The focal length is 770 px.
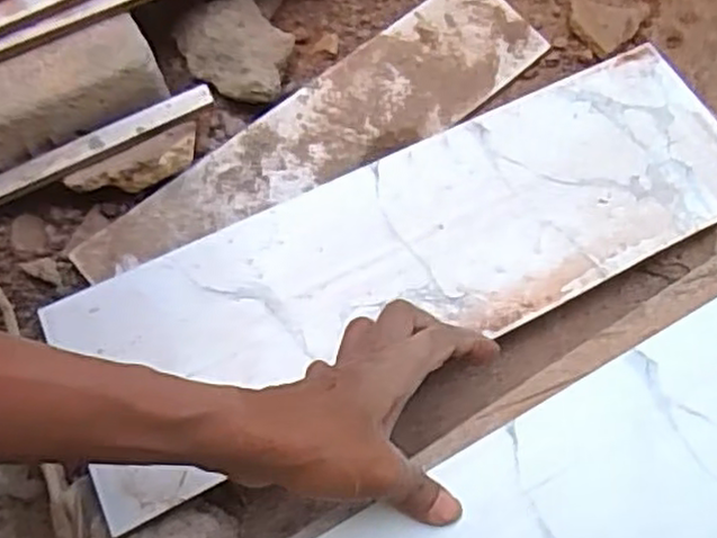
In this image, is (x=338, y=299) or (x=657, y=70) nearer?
(x=338, y=299)

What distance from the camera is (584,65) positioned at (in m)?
0.596

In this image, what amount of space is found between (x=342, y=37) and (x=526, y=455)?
37.3 centimetres

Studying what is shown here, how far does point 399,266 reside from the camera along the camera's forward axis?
20.80 inches

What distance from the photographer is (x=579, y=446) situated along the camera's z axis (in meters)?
0.414

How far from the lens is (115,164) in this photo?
1.805ft

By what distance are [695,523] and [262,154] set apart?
1.247ft

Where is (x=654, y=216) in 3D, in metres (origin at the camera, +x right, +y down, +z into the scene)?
(0.210, -0.037, 0.525)

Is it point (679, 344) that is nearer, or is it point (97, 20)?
point (679, 344)

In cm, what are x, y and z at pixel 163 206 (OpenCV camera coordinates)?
(-13.8, -4.6, 57.1)

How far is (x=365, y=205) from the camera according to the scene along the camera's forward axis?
55.3 centimetres

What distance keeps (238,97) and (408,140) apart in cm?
13.1

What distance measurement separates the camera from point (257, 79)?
0.578m

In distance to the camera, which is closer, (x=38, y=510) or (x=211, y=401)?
(x=211, y=401)

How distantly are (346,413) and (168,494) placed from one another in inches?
6.63

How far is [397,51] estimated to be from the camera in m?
0.607

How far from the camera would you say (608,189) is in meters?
0.538

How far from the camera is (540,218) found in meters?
0.534

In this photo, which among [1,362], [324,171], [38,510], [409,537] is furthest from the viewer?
[324,171]

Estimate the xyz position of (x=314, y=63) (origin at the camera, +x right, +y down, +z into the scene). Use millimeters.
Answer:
(-34, -164, 617)

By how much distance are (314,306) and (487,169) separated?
0.161 m

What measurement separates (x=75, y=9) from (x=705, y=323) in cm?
45.9

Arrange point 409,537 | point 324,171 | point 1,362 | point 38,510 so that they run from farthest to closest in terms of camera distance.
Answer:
point 324,171 > point 38,510 > point 409,537 > point 1,362
